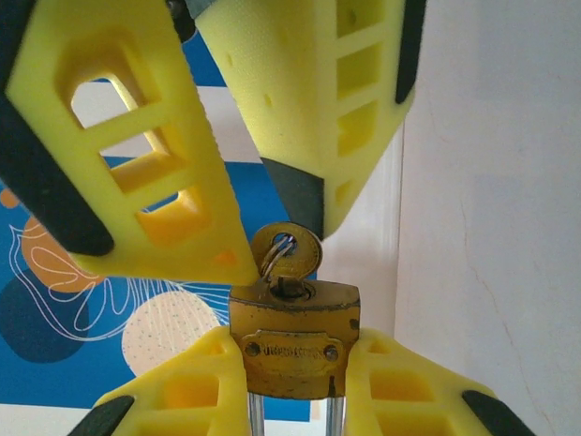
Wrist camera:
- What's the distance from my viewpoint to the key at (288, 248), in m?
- The depth is 0.083 m.
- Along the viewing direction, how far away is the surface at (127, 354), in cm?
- Estimated at 60.3 cm.
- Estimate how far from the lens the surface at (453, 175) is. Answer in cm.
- It's roughly 38.9 cm from the lens.
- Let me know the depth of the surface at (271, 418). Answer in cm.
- Looks like 59.6 cm.
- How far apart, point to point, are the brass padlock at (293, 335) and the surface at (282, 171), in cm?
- Around 3.8 cm.
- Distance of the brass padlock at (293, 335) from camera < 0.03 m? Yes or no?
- No
